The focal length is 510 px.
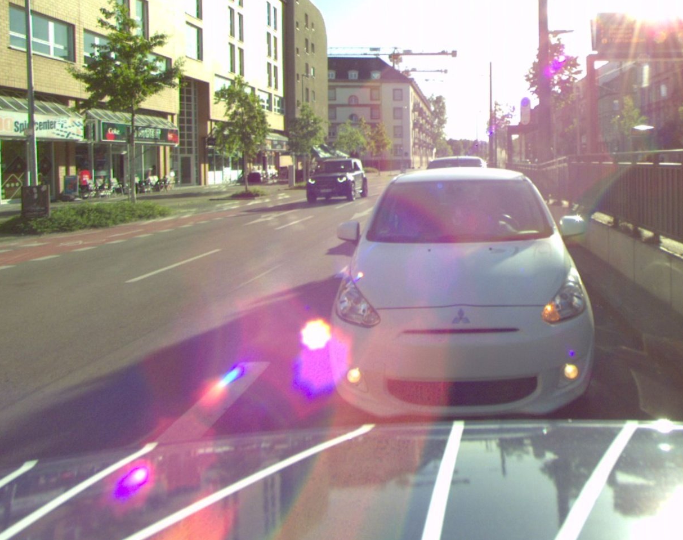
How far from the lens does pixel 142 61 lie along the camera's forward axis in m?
18.9

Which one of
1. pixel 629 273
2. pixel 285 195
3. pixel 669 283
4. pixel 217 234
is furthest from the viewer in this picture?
pixel 285 195

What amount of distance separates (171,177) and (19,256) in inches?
935

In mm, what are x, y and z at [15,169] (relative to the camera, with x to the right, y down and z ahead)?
(-12912, -4432, 24284)

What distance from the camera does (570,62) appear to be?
594 inches

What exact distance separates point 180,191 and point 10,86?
1171 cm

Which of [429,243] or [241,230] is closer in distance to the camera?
[429,243]

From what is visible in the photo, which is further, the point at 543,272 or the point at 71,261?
the point at 71,261

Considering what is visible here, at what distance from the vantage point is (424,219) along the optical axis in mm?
4853

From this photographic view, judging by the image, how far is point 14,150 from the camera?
79.2 ft

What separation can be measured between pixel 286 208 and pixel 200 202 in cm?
621

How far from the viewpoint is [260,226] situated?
1538cm

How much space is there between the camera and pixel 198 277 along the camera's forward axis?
353 inches

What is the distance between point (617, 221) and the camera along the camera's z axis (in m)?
5.79

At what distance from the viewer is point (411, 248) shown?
472 cm

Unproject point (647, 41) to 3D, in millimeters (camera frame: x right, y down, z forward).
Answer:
(4974, -3648, 7021)

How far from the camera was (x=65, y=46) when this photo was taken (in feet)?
82.3

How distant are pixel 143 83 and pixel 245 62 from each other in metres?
24.7

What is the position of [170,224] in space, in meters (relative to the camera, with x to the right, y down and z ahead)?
(-5.10, -1.56, 17.81)

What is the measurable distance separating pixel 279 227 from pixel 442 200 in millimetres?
11235

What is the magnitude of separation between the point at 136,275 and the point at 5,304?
1776mm

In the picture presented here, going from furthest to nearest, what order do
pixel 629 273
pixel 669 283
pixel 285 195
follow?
pixel 285 195
pixel 629 273
pixel 669 283

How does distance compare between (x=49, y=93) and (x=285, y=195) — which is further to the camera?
(x=285, y=195)
